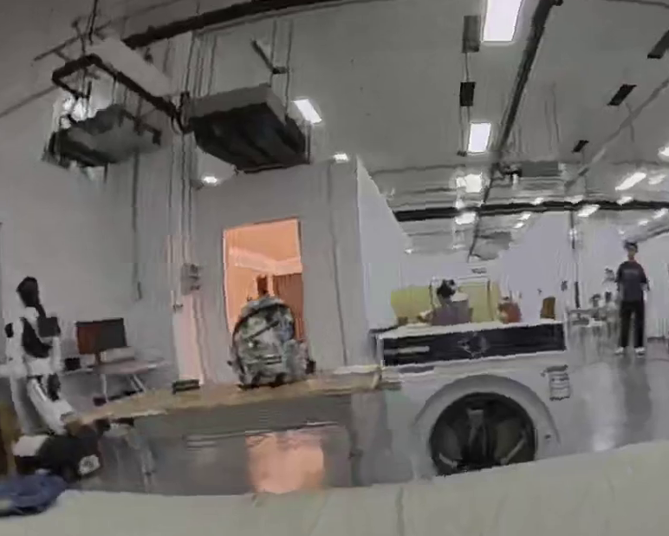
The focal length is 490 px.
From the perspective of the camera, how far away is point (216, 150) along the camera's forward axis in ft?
20.140

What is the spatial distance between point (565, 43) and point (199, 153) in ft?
19.030

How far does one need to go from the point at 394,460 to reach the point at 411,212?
7.329 metres

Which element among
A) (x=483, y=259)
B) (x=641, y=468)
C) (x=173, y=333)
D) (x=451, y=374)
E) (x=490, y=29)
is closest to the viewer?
(x=641, y=468)

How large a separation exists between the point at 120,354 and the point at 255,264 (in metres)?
2.438

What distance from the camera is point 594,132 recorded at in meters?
7.870

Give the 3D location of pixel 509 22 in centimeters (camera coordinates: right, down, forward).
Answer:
(135.1, -224.6, 392.0)

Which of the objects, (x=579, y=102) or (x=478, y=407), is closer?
(x=478, y=407)

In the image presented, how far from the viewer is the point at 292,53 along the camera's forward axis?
7482 millimetres

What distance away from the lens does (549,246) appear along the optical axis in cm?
721.0

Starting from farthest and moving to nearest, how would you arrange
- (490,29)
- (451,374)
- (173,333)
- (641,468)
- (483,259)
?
(483,259) > (173,333) > (490,29) > (451,374) > (641,468)

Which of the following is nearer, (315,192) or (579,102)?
(315,192)

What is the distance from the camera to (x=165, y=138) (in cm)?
654.0

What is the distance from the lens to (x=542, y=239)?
7.258m

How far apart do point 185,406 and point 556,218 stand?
23.364 ft

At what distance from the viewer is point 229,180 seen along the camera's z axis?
7099 millimetres

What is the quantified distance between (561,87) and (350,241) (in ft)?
16.289

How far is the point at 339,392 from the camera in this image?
4.217ft

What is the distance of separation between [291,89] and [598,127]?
17.553 feet

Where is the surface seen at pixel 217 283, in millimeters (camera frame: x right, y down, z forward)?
(-1646, 162, 6917)

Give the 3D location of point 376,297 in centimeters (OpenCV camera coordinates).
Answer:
(60.5, 43.1, 718.2)

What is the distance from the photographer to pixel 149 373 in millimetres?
5840

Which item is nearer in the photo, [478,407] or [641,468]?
[641,468]
